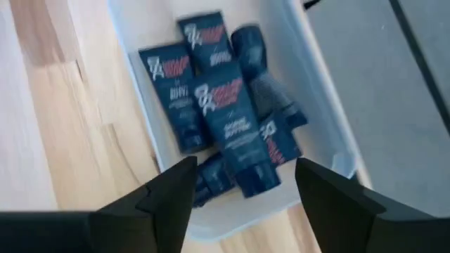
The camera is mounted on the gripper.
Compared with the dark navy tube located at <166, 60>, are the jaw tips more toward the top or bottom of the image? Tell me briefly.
The jaw tips are closer to the bottom edge than the dark navy tube located at <166, 60>.

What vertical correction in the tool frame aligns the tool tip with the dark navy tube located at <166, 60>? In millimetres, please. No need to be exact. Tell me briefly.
Target offset 41 millimetres up.

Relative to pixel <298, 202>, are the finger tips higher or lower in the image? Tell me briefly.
The finger tips are higher in the image.

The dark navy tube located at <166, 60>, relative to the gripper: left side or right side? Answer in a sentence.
I'm going with left.

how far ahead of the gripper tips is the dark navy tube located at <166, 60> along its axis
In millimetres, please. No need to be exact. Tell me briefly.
Approx. 105 millimetres.

